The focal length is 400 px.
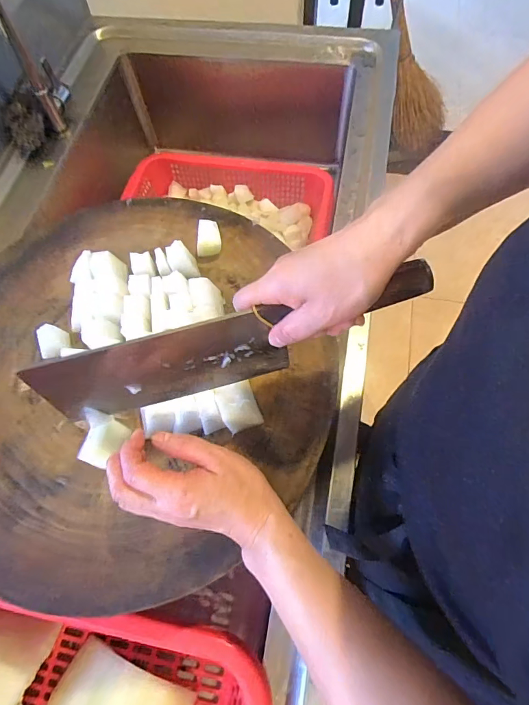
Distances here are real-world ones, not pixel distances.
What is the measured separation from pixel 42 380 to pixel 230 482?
0.530 ft

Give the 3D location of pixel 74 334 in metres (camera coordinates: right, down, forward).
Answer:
(-0.218, -0.021, 0.457)

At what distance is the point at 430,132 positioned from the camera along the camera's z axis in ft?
5.570

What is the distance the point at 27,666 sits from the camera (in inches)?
19.09

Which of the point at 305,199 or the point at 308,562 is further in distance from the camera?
the point at 305,199

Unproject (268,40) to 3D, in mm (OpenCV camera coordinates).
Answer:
(9, -638, 813)

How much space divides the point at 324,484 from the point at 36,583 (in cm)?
29.8

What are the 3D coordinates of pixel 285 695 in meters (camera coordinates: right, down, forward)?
(0.021, 0.341, 0.396)

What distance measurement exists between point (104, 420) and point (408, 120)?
176.8 centimetres

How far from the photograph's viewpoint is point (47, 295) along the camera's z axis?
0.483 metres

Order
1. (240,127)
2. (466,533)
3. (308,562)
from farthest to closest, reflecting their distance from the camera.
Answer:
(240,127), (308,562), (466,533)

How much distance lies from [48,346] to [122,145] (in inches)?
28.46

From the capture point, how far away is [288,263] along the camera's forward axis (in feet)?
0.902

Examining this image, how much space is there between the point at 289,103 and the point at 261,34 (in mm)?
158

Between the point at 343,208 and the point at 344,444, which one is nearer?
the point at 344,444

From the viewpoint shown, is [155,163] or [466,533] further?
[155,163]

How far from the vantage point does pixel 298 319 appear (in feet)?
0.921

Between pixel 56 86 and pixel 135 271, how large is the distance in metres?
0.535

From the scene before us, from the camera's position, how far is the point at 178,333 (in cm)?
29.8

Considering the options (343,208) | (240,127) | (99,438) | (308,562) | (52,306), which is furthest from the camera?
(240,127)

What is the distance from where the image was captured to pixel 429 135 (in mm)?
1704

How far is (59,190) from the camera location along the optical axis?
698mm

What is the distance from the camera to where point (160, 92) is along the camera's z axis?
0.930 meters
